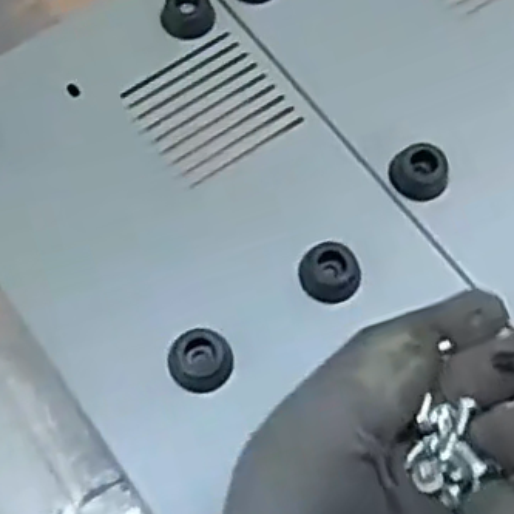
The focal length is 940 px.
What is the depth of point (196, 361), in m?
0.356
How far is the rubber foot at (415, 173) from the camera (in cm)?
40.2
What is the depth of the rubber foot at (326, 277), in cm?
38.0
